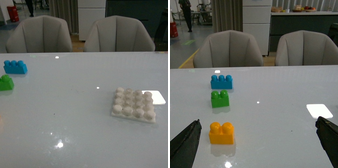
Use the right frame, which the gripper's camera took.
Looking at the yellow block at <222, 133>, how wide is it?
Looks like 64 millimeters.
